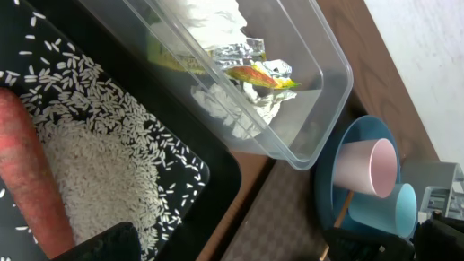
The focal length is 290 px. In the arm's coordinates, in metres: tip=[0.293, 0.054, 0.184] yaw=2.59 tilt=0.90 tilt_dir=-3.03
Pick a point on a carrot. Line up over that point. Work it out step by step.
Carrot: pixel (14, 150)
Where the gripper would land: (104, 182)
Error right in the image ~ -0.056 m
Error up in the image ~ 0.026 m
Image right, in the arm's axes = (cos(yaw), sin(yaw)) = (cos(2.59), sin(2.59)) = (-0.852, 0.524)
Image up, in the arm's axes = (-sin(yaw), cos(yaw)) = (-0.524, -0.852)
Move = error right * image right + error up * image up = -0.056 * (-0.852, 0.524) + 0.026 * (-0.524, -0.852) = (0.034, -0.051) m
Goal = tip + move = (0.293, 0.054) + (0.034, -0.051) = (0.327, 0.003) m
Distance to move = sqrt(0.034**2 + (-0.051)**2) = 0.061 m
Lined up before the move (within 0.02 m)? 0.061 >= 0.02, so no
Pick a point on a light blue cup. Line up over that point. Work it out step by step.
Light blue cup: pixel (387, 213)
Where the gripper would land: (104, 182)
Error right in the image ~ 0.326 m
Error up in the image ~ -0.061 m
Image right, in the arm's axes = (cos(yaw), sin(yaw)) = (cos(2.59), sin(2.59)) = (-0.852, 0.524)
Image up, in the arm's axes = (-sin(yaw), cos(yaw)) = (-0.524, -0.852)
Move = error right * image right + error up * image up = 0.326 * (-0.852, 0.524) + (-0.061) * (-0.524, -0.852) = (-0.246, 0.223) m
Goal = tip + move = (0.293, 0.054) + (-0.246, 0.223) = (0.047, 0.277) m
Distance to move = sqrt((-0.246)**2 + 0.223**2) = 0.332 m
Lined up before the move (within 0.02 m)? 0.332 >= 0.02, so no
